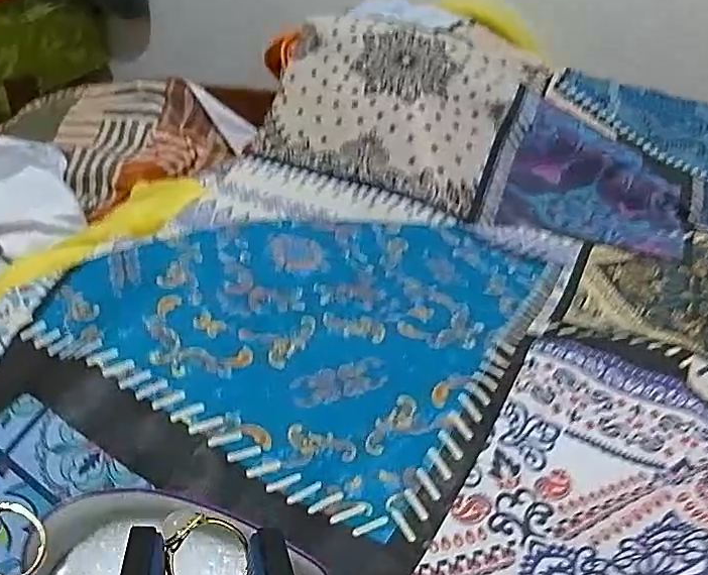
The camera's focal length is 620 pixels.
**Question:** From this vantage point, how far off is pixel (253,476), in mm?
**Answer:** 238 millimetres

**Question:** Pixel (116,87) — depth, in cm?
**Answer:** 101.9 centimetres

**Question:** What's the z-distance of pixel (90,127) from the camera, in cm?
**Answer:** 96.5 centimetres

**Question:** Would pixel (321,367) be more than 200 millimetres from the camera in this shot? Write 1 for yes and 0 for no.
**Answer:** 1

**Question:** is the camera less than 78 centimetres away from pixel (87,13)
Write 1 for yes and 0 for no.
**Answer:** 0

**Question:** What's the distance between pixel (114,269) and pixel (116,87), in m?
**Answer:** 0.838 metres

